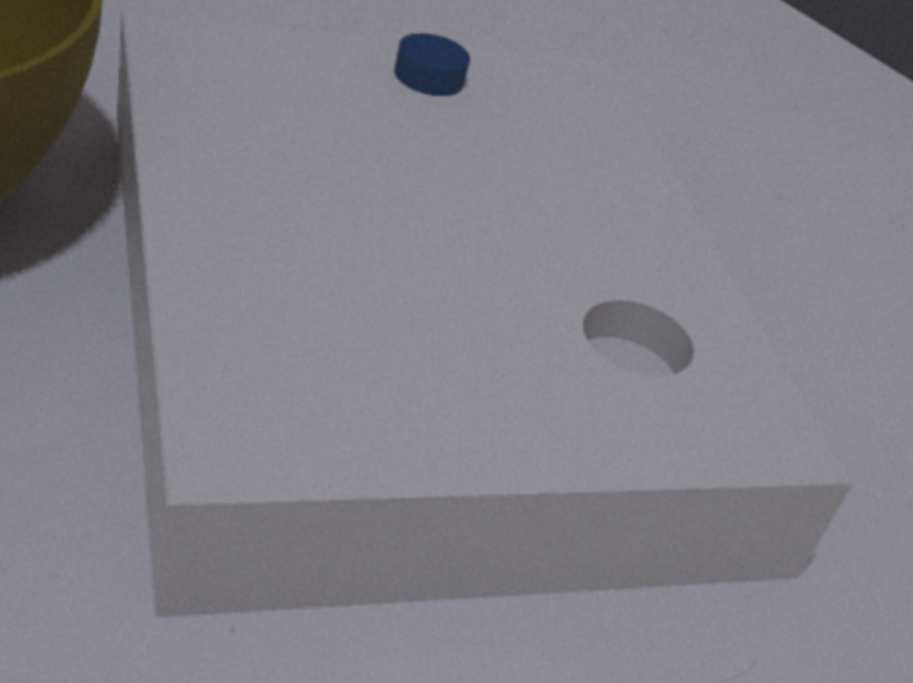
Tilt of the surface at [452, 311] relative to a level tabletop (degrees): 0 degrees
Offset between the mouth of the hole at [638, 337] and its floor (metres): 0.01 m
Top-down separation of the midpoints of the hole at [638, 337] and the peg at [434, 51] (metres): 0.10 m
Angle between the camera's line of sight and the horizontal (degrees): 39 degrees
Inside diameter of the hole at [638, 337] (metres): 0.02 m
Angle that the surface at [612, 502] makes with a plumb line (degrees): 0 degrees
